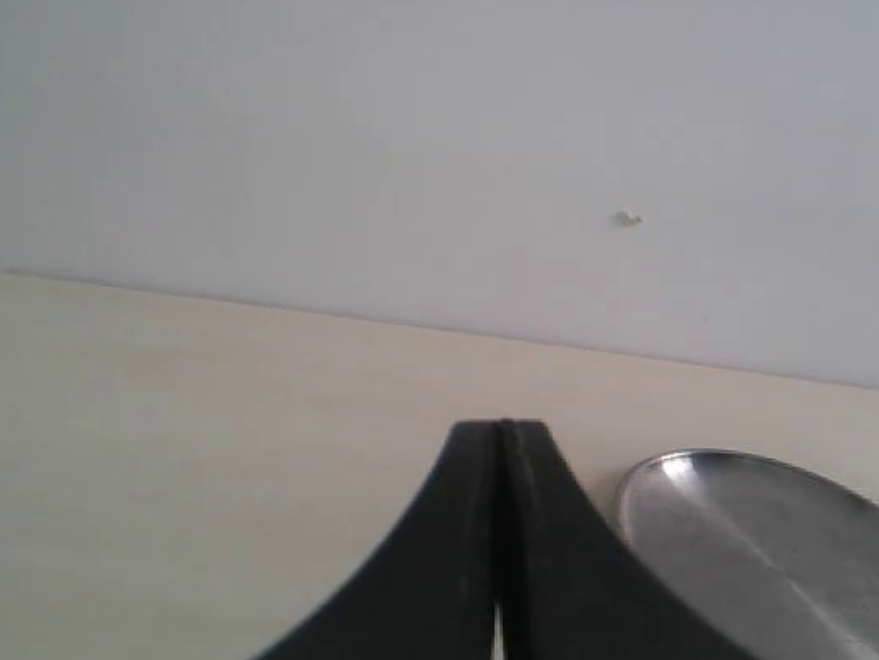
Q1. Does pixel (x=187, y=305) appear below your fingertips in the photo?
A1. no

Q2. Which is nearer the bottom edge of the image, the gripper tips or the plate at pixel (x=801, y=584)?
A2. the plate at pixel (x=801, y=584)

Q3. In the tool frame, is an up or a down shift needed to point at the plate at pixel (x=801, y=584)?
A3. down

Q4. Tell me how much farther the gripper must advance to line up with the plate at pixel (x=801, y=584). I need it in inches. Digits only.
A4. 10.5

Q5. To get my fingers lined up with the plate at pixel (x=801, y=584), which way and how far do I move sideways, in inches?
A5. 6.6 right

